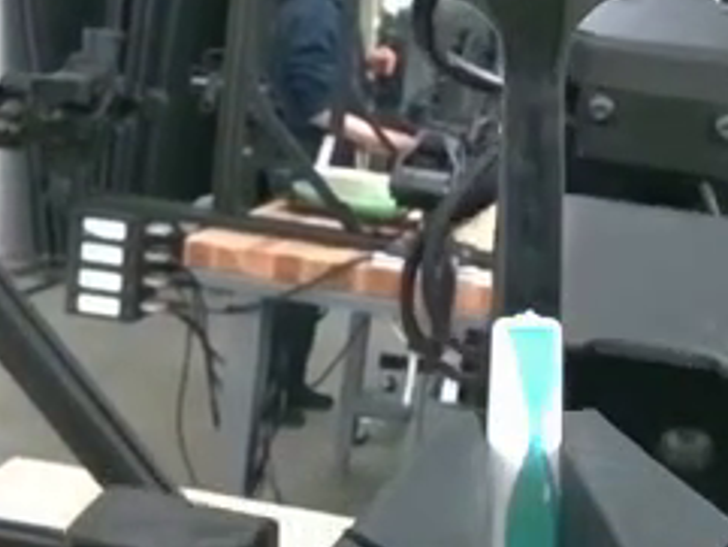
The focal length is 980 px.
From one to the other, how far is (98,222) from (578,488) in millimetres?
1593

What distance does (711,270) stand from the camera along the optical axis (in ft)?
0.536

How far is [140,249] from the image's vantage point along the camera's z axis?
161.4 centimetres

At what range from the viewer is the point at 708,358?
158 millimetres

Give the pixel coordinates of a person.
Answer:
[303, 46]

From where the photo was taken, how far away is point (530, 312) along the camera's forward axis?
10.4 cm

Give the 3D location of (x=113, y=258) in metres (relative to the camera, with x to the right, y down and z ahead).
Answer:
(-0.398, -0.024, 1.615)

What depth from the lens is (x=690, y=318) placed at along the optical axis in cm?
16.1

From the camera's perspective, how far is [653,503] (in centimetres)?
7.8

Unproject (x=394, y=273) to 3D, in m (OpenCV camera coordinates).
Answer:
(0.047, 0.000, 1.415)

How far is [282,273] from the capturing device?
144.4 centimetres

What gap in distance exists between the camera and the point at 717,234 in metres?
0.165
